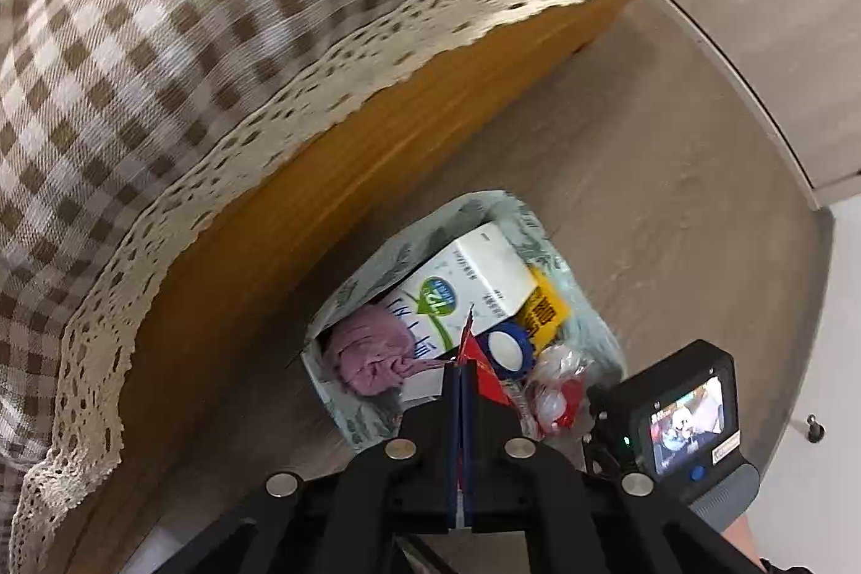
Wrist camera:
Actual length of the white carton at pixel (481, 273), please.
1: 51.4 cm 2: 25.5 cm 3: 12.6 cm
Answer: 3
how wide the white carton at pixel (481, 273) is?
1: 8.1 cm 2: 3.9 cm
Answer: 1
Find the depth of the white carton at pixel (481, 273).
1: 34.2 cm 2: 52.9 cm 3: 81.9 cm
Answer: 1
